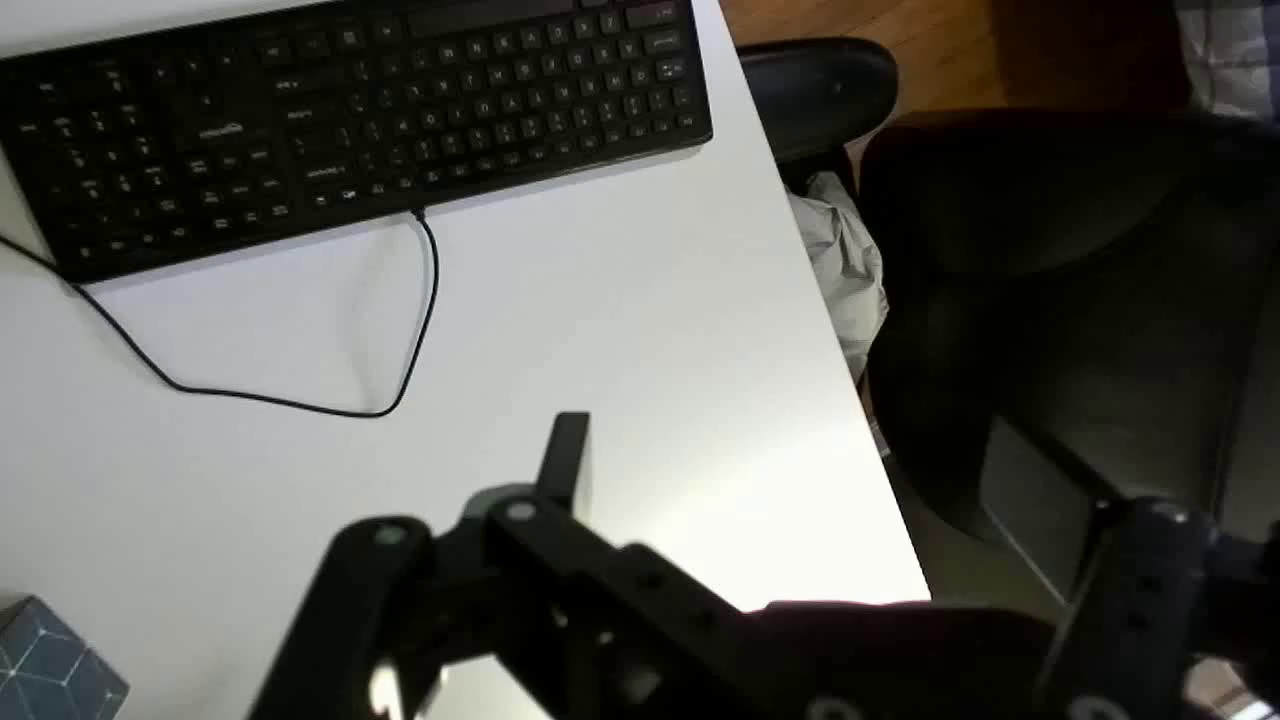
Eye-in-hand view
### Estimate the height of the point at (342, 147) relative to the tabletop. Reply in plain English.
It's 16 millimeters up.

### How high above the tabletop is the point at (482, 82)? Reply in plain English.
It's 17 millimeters up.

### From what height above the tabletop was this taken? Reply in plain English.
It's 568 millimeters up.

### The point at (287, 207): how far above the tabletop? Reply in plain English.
Its height is 19 millimeters.

